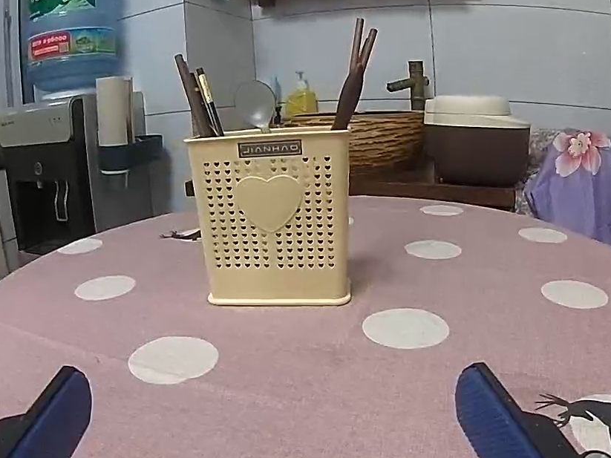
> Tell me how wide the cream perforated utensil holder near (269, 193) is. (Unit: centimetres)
Just about 13.0 cm.
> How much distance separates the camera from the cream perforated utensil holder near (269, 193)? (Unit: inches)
Around 15.2 in.
